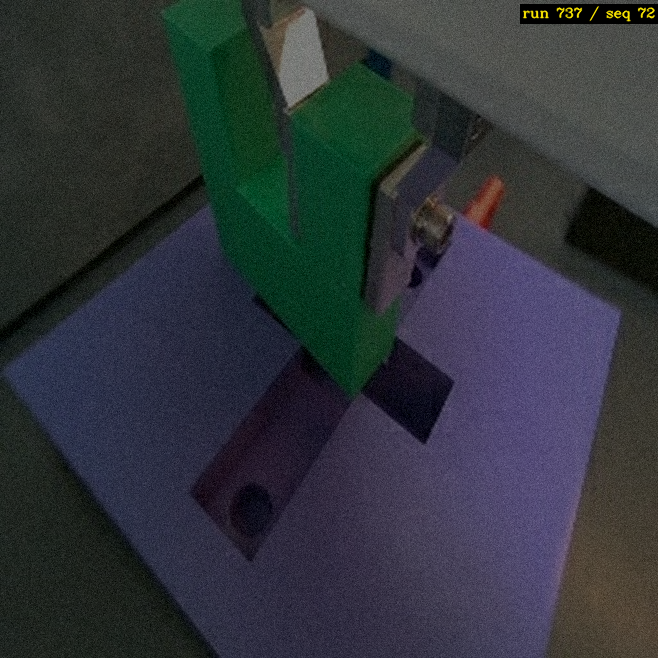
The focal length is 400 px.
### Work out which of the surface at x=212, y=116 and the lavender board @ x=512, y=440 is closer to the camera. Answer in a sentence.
The surface at x=212, y=116 sits closer.

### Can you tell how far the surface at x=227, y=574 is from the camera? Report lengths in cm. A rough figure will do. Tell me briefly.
Roughly 15 centimeters.

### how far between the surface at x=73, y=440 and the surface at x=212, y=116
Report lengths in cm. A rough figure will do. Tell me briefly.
About 12 centimeters apart.

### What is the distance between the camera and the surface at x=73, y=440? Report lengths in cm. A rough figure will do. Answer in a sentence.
I'd say 17 centimeters.

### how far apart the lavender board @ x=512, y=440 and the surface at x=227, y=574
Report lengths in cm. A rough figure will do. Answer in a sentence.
That's roughly 13 centimeters.

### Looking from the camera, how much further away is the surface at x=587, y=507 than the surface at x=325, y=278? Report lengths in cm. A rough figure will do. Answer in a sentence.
The surface at x=587, y=507 is farther by 8 centimeters.

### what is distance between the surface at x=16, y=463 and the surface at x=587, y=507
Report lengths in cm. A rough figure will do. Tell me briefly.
32 centimeters or so.

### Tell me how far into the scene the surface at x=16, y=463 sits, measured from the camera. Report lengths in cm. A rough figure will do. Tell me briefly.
22 centimeters, roughly.

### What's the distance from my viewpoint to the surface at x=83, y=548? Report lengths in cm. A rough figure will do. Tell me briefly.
Around 20 centimeters.

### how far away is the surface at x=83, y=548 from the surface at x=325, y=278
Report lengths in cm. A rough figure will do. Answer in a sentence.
That's roughly 16 centimeters.

